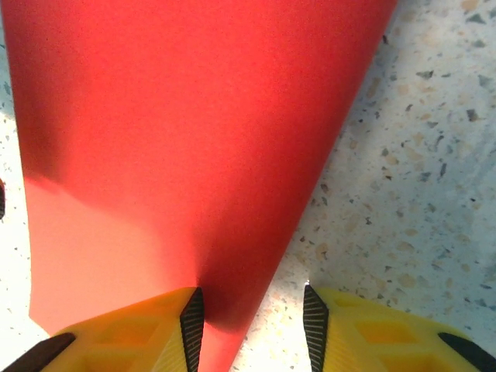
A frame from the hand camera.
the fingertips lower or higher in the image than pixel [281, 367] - Higher
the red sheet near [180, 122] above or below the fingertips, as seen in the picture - Above
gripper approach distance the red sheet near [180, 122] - 2.3 cm
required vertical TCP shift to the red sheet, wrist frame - 5.0 cm up
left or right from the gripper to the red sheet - Left
